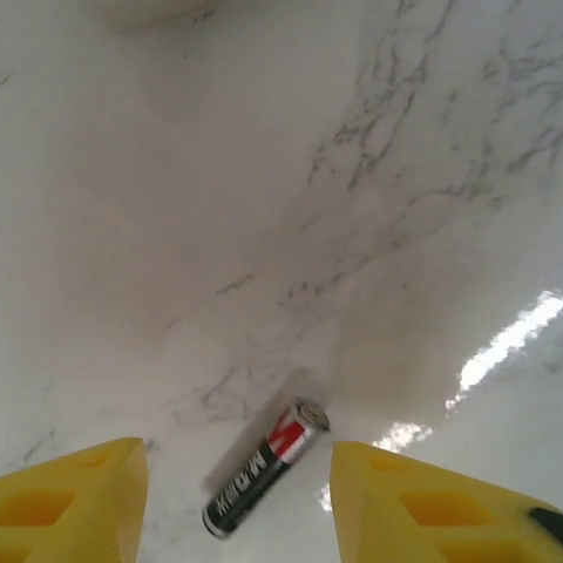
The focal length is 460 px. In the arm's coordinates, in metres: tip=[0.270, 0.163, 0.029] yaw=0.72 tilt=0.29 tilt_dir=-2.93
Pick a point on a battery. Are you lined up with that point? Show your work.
Battery: at (303, 421)
Going straight down, the gripper lands at: (260, 413)
Offset right in the picture ~ 0.010 m
Offset up in the picture ~ 0.003 m
Picture right, in the arm's axes = (cos(yaw), sin(yaw)) = (cos(0.72), sin(0.72)) = (0.752, 0.659)
Picture up, in the arm's axes = (-sin(yaw), cos(yaw)) = (-0.659, 0.752)
Move = offset right * picture right + offset up * picture up = 0.010 * (0.752, 0.659) + 0.003 * (-0.659, 0.752) = (0.006, 0.009) m
New position = tip + move = (0.270, 0.163) + (0.006, 0.009) = (0.276, 0.172) m
Distance to move = sqrt(0.006**2 + 0.009**2) = 0.011 m
Lined up (within 0.02 m)? 0.011 < 0.02, so yes
